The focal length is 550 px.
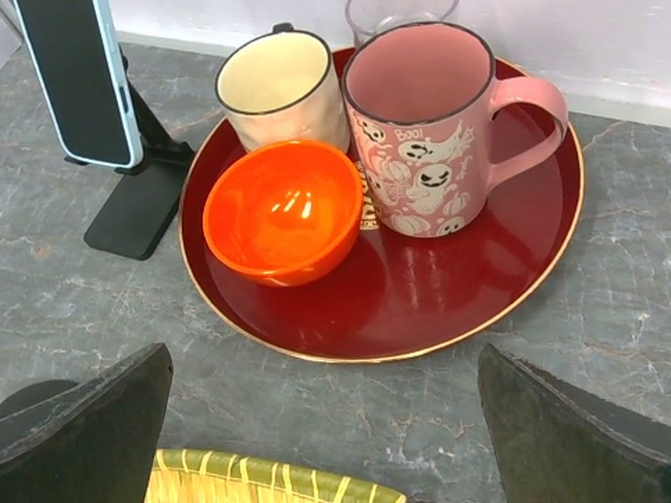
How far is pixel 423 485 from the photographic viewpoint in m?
0.31

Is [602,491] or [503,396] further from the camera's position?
[503,396]

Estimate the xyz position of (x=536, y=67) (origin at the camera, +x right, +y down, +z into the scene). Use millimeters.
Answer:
(168, -154, 463)

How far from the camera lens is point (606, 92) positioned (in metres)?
0.45

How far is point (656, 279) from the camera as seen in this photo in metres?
0.35

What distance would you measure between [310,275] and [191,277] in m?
0.10

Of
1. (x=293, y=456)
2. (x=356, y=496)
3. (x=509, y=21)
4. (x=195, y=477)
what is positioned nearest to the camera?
(x=356, y=496)

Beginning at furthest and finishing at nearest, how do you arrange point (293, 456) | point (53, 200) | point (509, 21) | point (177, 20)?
point (177, 20) → point (53, 200) → point (509, 21) → point (293, 456)

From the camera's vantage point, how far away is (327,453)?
0.33 m

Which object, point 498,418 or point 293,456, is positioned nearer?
point 498,418

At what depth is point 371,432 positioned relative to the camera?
331 mm

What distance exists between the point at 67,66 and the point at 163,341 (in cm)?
20.6

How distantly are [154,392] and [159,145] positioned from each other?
0.38m

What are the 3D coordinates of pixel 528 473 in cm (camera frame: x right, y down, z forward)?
(4.0, 4.6, 11.1)

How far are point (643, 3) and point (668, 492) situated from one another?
16.32 inches

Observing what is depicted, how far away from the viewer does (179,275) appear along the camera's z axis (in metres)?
0.43

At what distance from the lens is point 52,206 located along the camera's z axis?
1.672ft

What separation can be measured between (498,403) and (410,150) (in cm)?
20.4

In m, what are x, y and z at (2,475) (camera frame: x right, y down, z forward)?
(-0.045, 0.030, 0.071)

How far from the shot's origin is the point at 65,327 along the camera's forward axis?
16.84 inches

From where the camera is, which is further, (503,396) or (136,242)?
(136,242)

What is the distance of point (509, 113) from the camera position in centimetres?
43.3

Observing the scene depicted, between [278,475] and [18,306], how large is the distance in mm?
293
